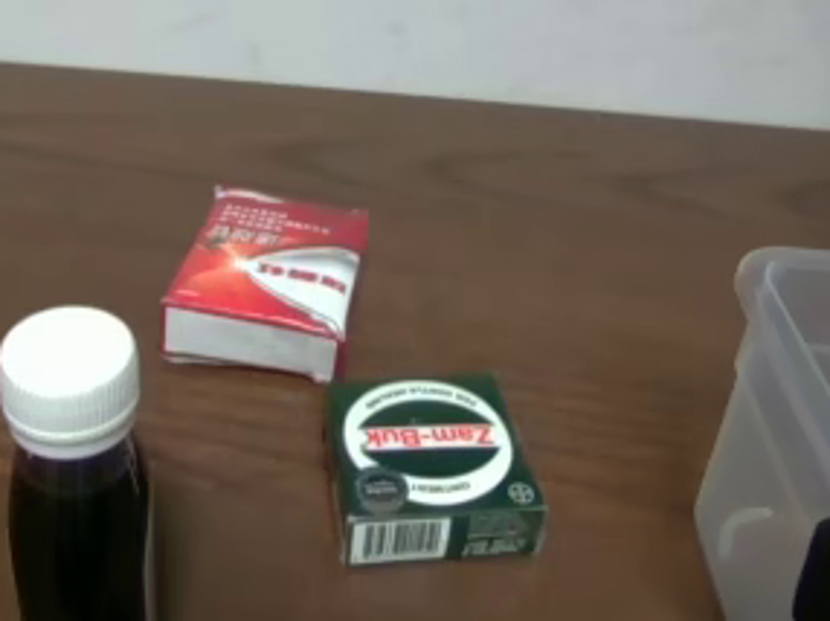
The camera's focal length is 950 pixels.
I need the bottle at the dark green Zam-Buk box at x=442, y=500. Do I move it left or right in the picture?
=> right
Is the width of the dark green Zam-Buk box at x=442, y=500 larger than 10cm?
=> no
